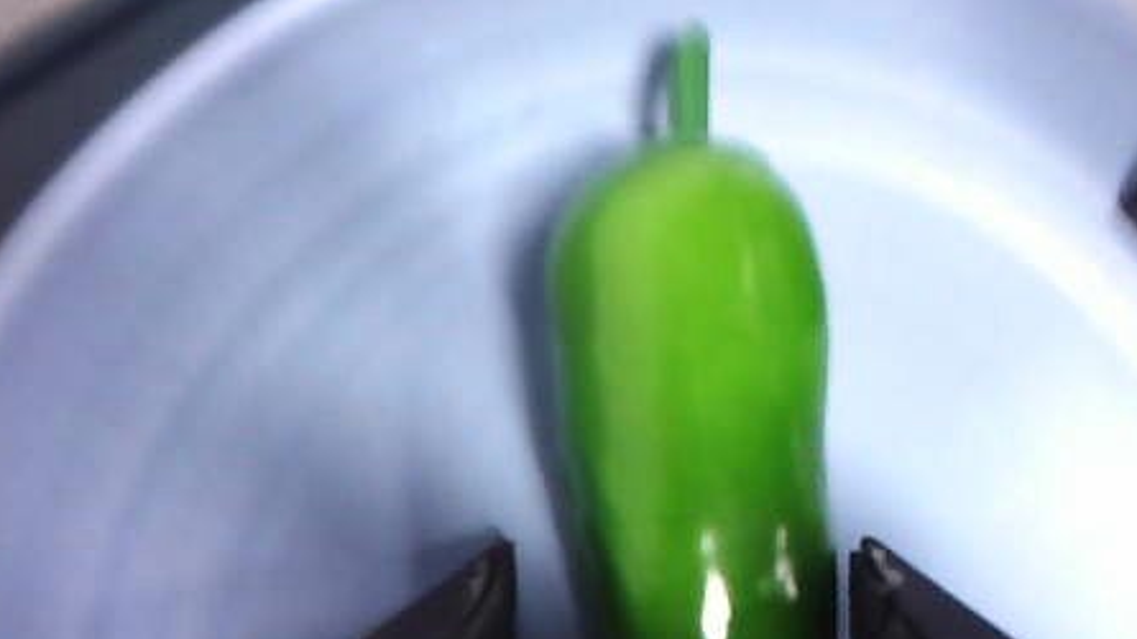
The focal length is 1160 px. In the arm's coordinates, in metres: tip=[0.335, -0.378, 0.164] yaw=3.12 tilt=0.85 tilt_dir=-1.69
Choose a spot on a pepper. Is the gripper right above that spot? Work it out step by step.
Pepper: at (693, 397)
Spot straight below the gripper: (685, 581)
Offset right in the picture ≈ 0.000 m
Offset up in the picture ≈ 0.014 m
Picture right, in the arm's axes = (cos(yaw), sin(yaw)) = (cos(3.12), sin(3.12)) = (-1.000, 0.022)
Picture up, in the arm's axes = (-sin(yaw), cos(yaw)) = (-0.022, -1.000)
Move = offset right × picture right + offset up × picture up = 0.000 × (-1.000, 0.022) + 0.014 × (-0.022, -1.000) = (0.000, -0.014) m
New position = tip + move = (0.335, -0.378) + (0.000, -0.014) = (0.335, -0.392) m
Length of the move = √(0.000² + (-0.014)²) = 0.014 m
Lined up (within 0.02 m)? 0.014 < 0.02, so yes
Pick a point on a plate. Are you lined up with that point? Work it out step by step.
Plate: at (1076, 451)
Spot straight below the gripper: (685, 581)
Offset right in the picture ≈ 0.063 m
Offset up in the picture ≈ 0.029 m
Picture right, in the arm's axes = (cos(yaw), sin(yaw)) = (cos(3.12), sin(3.12)) = (-1.000, 0.022)
Picture up, in the arm's axes = (-sin(yaw), cos(yaw)) = (-0.022, -1.000)
Move = offset right × picture right + offset up × picture up = 0.063 × (-1.000, 0.022) + 0.029 × (-0.022, -1.000) = (-0.064, -0.028) m
New position = tip + move = (0.335, -0.378) + (-0.064, -0.028) = (0.271, -0.406) m
Length of the move = √((-0.064)² + (-0.028)²) = 0.070 m
Lined up (within 0.02 m)? 0.070 ≥ 0.02, so no
